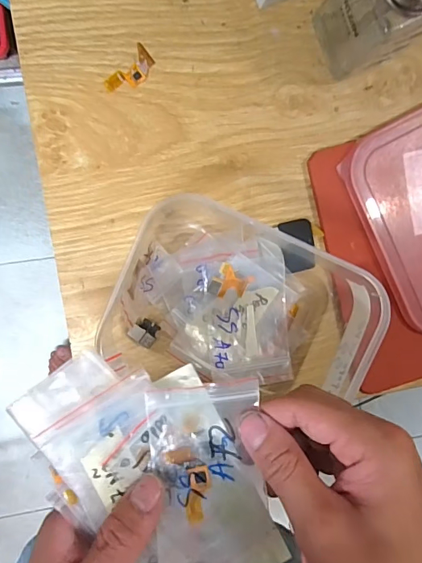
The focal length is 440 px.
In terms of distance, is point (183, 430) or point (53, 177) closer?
point (183, 430)

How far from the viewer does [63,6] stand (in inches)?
11.82

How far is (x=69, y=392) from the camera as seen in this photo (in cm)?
22.0

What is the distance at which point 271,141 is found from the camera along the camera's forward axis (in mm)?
335

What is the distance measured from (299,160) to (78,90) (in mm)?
168

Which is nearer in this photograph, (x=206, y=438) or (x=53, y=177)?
(x=206, y=438)

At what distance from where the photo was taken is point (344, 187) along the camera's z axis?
34.0 centimetres

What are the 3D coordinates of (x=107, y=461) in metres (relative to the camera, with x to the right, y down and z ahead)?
(-0.053, 0.092, 0.227)

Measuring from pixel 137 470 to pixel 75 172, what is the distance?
0.674ft

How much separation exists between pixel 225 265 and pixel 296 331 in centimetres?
8.1

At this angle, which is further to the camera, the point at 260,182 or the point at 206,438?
the point at 260,182

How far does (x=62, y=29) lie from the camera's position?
304 millimetres

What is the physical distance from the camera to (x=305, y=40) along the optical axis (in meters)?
0.327

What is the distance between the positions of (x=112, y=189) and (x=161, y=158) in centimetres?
4.2

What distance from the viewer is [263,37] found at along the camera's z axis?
12.74 inches

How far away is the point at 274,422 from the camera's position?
0.761ft

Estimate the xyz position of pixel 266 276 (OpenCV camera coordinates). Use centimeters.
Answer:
(4.2, -0.4, 33.2)

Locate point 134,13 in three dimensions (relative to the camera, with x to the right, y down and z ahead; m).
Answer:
(-0.053, -0.187, 0.308)

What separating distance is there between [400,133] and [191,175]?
0.524ft

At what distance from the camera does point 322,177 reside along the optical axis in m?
0.339

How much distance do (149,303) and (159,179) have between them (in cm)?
9.3
